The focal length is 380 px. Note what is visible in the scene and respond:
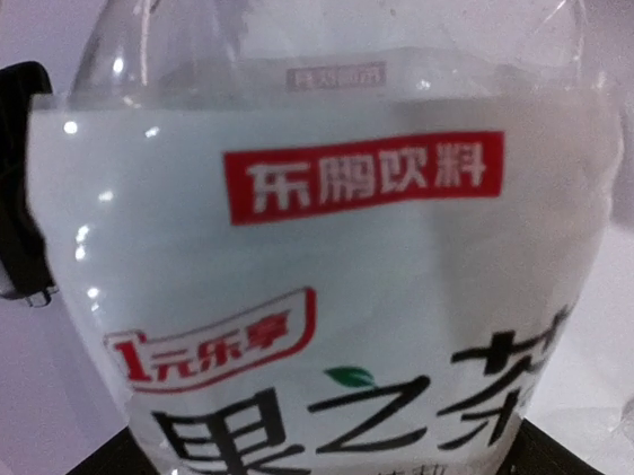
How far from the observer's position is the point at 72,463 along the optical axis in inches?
18.10

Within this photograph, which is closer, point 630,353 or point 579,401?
point 630,353

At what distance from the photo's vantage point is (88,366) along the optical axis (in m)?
0.524

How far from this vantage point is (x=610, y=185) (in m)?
0.180

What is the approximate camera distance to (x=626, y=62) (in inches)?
5.41

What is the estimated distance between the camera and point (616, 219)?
0.608 ft

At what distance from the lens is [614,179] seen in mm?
177

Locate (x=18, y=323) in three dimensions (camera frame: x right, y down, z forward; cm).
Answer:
(-51.3, 14.8, 51.7)

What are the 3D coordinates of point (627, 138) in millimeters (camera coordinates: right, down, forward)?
(168, -53, 157)

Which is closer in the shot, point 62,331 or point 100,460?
point 100,460

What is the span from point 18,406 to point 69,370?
127 millimetres

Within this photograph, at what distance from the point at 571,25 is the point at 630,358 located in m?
0.225

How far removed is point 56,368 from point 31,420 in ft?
0.355

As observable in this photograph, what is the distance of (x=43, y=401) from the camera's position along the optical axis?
48.3 cm

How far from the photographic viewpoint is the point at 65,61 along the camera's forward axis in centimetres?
42.1

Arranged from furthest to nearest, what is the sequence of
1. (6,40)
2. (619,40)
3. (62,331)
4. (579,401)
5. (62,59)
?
(62,331) > (62,59) > (6,40) > (579,401) > (619,40)

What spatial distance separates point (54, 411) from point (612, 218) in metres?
0.732
